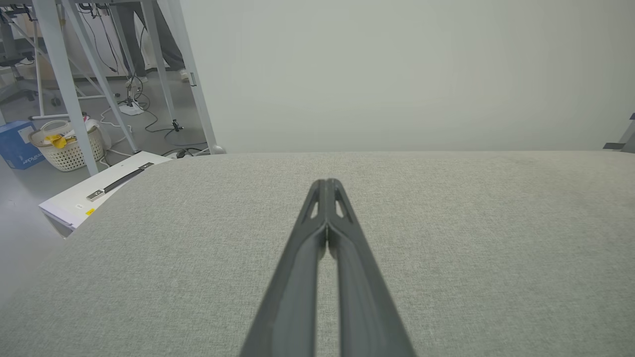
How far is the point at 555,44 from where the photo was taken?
0.482 metres

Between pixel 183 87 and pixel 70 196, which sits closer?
pixel 70 196

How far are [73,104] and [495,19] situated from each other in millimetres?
1187

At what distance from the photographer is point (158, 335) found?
188 millimetres

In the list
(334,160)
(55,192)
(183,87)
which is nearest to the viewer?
(334,160)

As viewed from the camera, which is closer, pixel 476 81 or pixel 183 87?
pixel 476 81

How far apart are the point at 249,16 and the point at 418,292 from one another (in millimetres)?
571

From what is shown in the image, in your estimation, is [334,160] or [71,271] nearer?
[71,271]

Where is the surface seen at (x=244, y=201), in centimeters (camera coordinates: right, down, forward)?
(-9.5, 4.0, 31.7)

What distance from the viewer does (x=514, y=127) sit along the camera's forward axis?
59.2 centimetres

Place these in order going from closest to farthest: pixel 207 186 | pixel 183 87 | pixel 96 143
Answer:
pixel 207 186, pixel 96 143, pixel 183 87

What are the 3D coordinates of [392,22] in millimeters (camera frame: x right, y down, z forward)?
(155, -304, 489)

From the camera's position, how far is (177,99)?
5.659ft

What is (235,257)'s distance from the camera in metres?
0.245

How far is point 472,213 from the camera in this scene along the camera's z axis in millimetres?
287

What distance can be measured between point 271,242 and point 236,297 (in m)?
0.063

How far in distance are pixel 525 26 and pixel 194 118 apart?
150.1cm

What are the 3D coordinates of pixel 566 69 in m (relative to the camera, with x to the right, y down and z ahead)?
(0.554, -0.224, 0.506)

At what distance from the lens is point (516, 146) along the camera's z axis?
2.014 feet

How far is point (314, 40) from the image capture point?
51.9 centimetres

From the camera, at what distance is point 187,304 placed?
0.208m

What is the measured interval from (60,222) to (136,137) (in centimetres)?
82.0

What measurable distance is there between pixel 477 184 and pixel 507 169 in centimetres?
8.2
